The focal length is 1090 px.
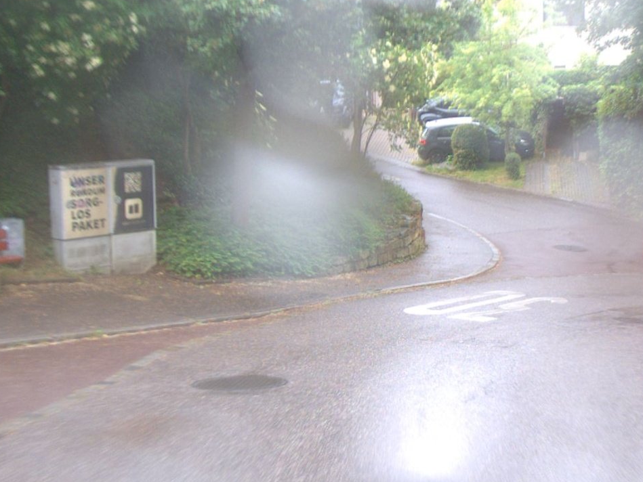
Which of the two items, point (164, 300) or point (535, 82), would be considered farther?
point (535, 82)

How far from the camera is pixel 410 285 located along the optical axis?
696 inches

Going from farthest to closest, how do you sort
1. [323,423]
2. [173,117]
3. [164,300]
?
[173,117] > [164,300] > [323,423]

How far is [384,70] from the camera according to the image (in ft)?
74.0

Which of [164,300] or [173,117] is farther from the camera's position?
[173,117]

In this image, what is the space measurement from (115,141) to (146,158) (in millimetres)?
596

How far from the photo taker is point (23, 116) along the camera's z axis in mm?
18934

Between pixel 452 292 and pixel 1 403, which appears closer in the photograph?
pixel 1 403

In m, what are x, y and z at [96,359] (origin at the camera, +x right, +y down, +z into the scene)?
(-2.11, 1.06, 10.64)

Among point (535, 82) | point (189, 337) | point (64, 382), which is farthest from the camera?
point (535, 82)

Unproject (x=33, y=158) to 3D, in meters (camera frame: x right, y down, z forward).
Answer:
(-4.62, -1.28, 18.21)

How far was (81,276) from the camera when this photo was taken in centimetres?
1577

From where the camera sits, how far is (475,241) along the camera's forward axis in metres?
25.2

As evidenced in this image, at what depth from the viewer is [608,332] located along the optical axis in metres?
13.6

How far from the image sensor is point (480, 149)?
37520 mm

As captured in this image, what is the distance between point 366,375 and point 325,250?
9301 millimetres

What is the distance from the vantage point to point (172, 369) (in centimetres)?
1017

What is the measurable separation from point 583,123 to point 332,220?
68.5 feet

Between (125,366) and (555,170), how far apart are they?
28626 millimetres

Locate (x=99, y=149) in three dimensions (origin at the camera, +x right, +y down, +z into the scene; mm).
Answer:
(-3818, -1531, 19472)

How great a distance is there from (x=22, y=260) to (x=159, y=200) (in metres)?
4.16

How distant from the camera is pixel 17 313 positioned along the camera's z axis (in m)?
13.4

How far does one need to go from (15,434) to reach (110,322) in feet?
18.0
